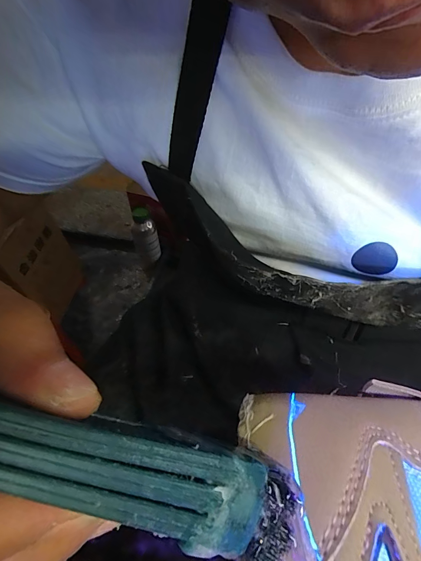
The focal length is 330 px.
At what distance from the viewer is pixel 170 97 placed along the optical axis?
20.3cm

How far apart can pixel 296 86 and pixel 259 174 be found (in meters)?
0.050

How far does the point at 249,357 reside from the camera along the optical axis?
31.9 centimetres

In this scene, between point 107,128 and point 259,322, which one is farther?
point 259,322

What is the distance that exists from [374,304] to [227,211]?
11.9 cm

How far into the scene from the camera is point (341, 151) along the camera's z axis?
7.58 inches

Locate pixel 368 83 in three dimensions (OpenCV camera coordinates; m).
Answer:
(0.073, -0.091, 0.154)

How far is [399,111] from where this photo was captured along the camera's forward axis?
0.157 metres

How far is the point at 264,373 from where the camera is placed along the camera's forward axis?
1.019 ft

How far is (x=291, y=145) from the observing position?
19.0 centimetres

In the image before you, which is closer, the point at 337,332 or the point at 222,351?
the point at 337,332

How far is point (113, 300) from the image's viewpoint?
1.113m

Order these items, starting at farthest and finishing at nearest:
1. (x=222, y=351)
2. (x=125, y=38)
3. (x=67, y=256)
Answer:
(x=67, y=256)
(x=222, y=351)
(x=125, y=38)

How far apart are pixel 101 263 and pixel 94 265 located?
0.030 meters

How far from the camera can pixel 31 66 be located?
0.223 metres

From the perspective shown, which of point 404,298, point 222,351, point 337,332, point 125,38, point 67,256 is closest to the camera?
point 125,38

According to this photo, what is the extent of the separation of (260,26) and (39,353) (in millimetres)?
184

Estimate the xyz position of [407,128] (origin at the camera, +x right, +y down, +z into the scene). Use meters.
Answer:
(0.094, -0.073, 0.160)

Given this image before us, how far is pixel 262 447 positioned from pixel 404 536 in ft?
0.150

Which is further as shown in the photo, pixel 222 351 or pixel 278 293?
pixel 222 351

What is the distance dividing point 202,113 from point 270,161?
50 mm

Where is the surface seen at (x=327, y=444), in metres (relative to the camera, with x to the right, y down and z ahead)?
(0.040, 0.055, 0.113)

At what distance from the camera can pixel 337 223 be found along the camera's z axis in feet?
0.650
